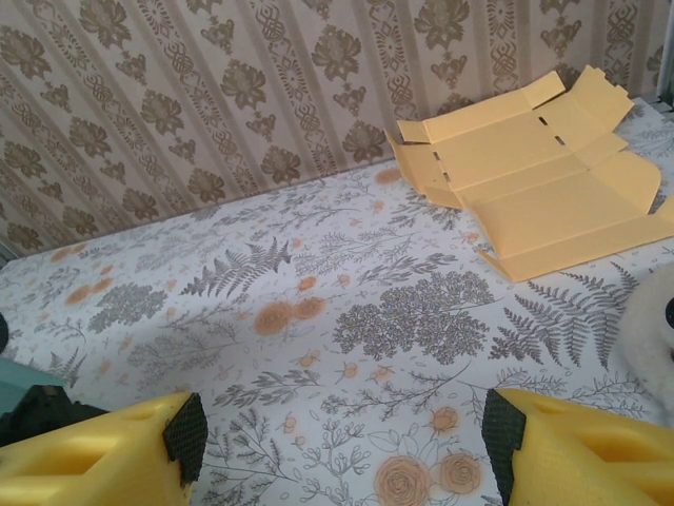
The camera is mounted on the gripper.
The spot at [292, 351] lies at roughly 408 mm from the camera.
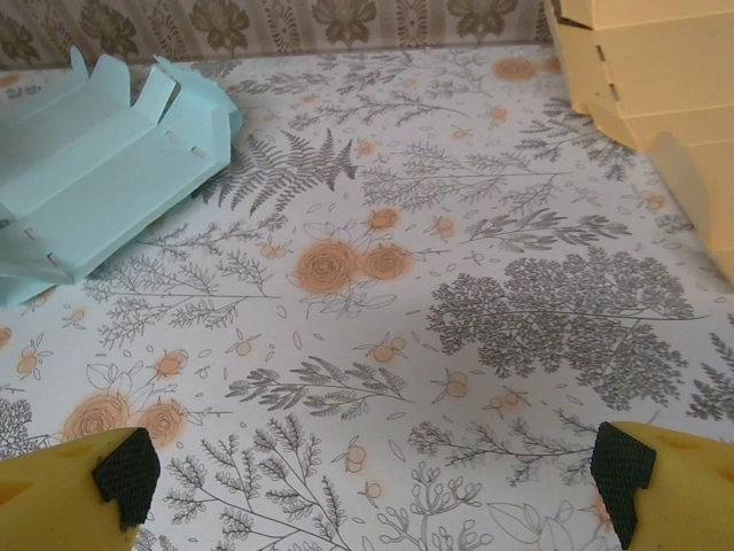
The spot at [305, 423] lies at roughly 254 mm from the camera.
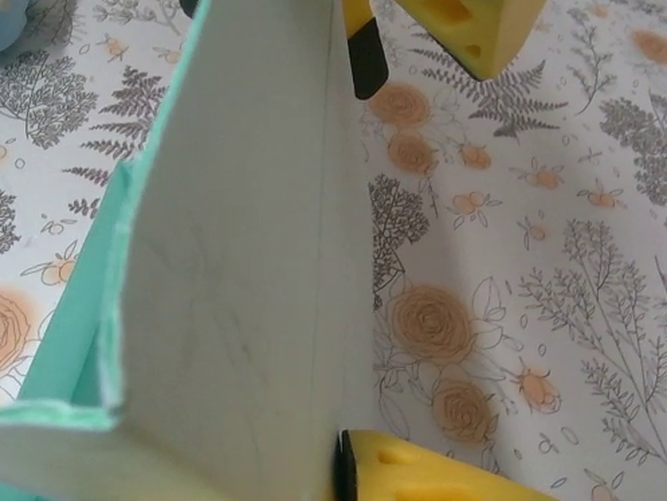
The spot at [259, 316] lies at roughly 66 mm from the camera.
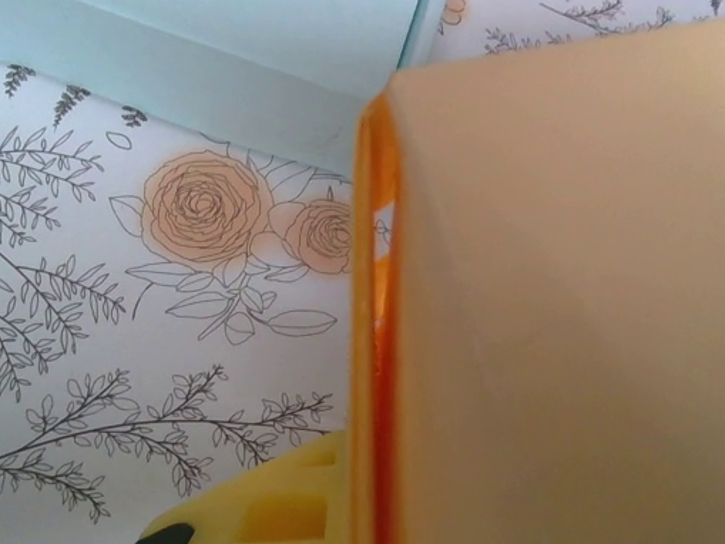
The spot at [466, 252] lies at roughly 65 mm from the camera.
